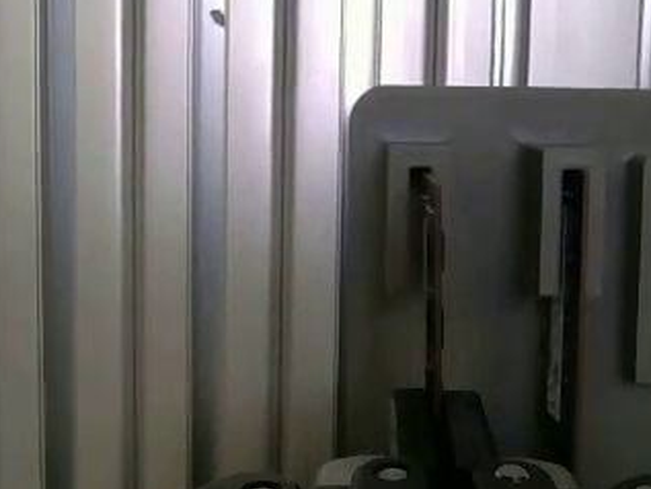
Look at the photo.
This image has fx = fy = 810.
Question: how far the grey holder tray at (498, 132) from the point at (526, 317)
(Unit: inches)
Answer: 1.9 inches

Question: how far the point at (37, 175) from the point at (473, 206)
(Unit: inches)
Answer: 4.5 inches

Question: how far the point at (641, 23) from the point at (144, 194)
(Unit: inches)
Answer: 5.5 inches

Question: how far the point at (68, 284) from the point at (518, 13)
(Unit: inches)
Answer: 5.5 inches

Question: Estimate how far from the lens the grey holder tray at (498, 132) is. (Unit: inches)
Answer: 8.0 inches

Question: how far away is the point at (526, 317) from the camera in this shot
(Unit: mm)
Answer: 211 millimetres

